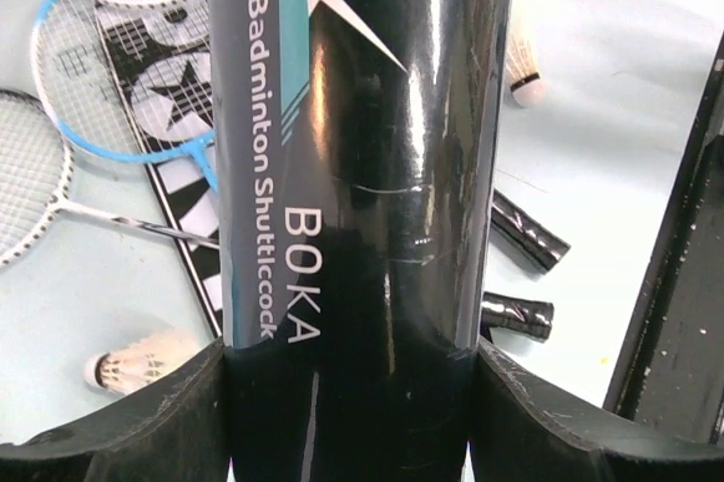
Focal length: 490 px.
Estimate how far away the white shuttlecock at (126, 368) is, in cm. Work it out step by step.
True span ~ 8.4 cm
Edge pixels: (88, 383), (198, 343)
Span in the image = sqrt((198 - 88)**2 + (383 - 343)**2) = 117 px
Distance = focal length * true span / span in the image = 490 * 8.4 / 117 = 35.2 cm
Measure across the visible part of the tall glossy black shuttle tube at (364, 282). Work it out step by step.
True span ~ 5.7 cm
Edge pixels: (224, 282), (480, 282)
Span in the image = 480 - 224 = 256 px
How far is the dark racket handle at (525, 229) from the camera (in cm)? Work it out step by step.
True span ~ 2.6 cm
Edge pixels: (513, 245), (533, 219)
Span in the image = sqrt((533 - 513)**2 + (245 - 219)**2) = 33 px
Distance = focal length * true span / span in the image = 490 * 2.6 / 33 = 38.6 cm
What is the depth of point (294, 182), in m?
0.092
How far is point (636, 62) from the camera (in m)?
0.460
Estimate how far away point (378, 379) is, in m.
0.098
